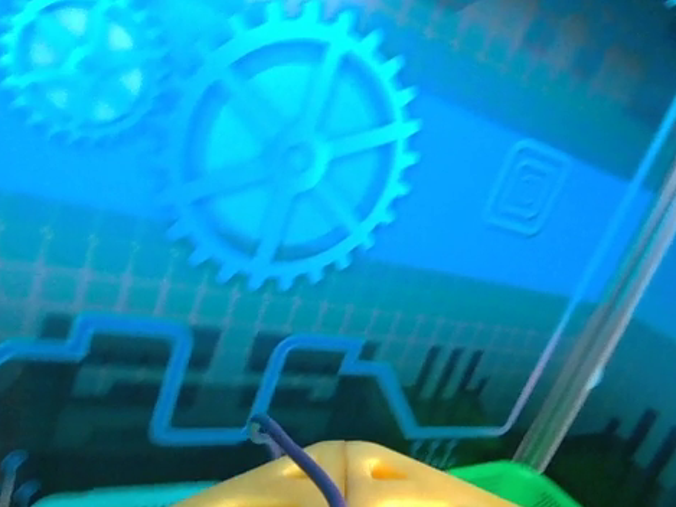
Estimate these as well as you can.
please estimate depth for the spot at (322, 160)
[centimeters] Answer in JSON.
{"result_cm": 58}

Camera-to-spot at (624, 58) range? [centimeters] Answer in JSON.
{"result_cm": 71}

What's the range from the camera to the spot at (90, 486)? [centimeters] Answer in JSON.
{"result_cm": 60}

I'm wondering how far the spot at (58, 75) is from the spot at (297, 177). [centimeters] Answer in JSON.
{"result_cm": 23}

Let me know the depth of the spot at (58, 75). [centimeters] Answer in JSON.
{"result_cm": 44}

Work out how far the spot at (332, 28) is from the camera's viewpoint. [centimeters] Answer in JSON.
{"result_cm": 53}

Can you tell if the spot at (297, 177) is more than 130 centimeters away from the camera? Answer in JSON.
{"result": false}

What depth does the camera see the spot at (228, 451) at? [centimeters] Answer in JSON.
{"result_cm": 67}

